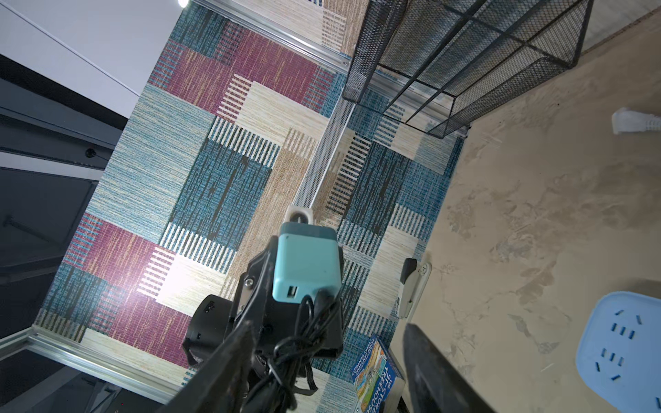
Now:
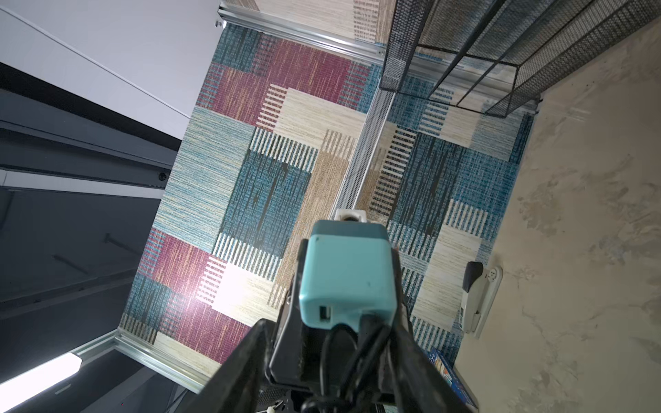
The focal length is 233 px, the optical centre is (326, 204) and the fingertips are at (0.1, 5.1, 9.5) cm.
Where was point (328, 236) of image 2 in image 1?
[296, 235]
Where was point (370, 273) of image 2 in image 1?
[326, 264]
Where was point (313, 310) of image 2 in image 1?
[284, 289]
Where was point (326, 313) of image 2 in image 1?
[292, 291]
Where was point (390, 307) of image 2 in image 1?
[337, 285]
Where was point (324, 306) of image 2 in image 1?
[292, 286]
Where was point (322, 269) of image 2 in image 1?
[292, 260]
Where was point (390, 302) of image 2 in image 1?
[338, 283]
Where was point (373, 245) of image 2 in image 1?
[327, 244]
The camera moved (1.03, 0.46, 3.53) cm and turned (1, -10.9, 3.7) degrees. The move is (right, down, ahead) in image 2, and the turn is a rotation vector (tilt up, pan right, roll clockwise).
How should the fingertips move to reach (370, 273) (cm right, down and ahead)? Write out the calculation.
In image 1: (326, 264)
Lens distortion: small
Without the rotation = (326, 264) rotated by (-1, 10.9, -3.7) degrees = (375, 268)
Parallax in x = 375 - 370 = 5 px, too small to triangulate
Depth by eye ≈ 9.4 cm
Right of the camera ≈ 1.8 cm
Down from the camera ≈ 2.6 cm
Offset = (right, down, depth) - fingertips = (1.8, 2.6, 9.4) - (0.1, 5.1, 9.5) = (1.7, -2.5, -0.1) cm
Would the fingertips close on that exact spot? no
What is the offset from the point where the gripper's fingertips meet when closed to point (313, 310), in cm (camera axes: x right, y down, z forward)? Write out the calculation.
In image 1: (284, 289)
Lens distortion: small
Without the rotation = (284, 289) rotated by (-1, 10.9, -3.7) degrees = (334, 294)
Parallax in x = 334 - 313 = 21 px
Pixels from centre = 334 - 326 = 8 px
Depth = (focal length · move right - pixels from centre · move ahead) / parallax = (233 · 1.03 - 8 · 3.53) / 21 = (239.99 - 28.24) / 21 = 211.75 / 21 = 10.1 cm
Right of the camera ≈ -0.6 cm
Down from the camera ≈ 4.3 cm
Offset = (right, down, depth) - fingertips = (-0.6, 4.3, 10.1) - (0.1, 5.1, 9.5) = (-0.7, -0.8, 0.6) cm
Would the fingertips close on that exact spot? maybe
